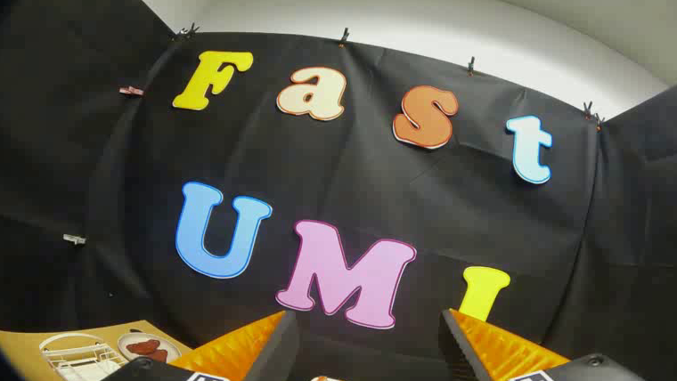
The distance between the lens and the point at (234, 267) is 80 cm.
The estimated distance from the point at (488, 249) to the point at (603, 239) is 44 cm.
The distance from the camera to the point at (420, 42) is 114 cm.
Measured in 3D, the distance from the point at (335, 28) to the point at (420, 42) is 42 cm.
